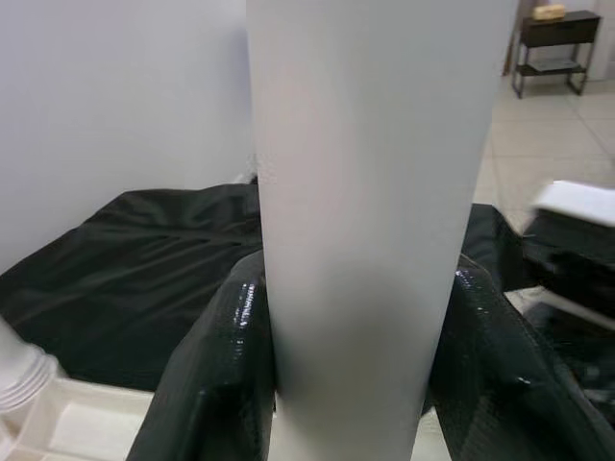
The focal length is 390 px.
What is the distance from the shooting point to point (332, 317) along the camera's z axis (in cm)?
6.1

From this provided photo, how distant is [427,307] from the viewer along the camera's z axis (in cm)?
6.2

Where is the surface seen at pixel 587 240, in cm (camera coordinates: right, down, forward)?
(9.7, 0.3, 13.5)

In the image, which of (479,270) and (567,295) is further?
(567,295)

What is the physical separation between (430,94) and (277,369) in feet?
0.179

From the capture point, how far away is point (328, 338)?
6.3cm

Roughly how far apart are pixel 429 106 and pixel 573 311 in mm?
148

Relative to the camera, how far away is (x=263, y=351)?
65 mm

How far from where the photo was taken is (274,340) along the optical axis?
0.071m

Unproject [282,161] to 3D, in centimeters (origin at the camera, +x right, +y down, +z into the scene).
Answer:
(-0.4, -1.0, 5.6)

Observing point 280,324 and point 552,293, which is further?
point 552,293

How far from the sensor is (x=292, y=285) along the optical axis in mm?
62

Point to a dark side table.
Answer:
(556,44)

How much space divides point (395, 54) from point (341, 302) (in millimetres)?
35

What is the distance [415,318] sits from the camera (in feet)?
0.204

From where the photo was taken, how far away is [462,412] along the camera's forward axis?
0.208 ft
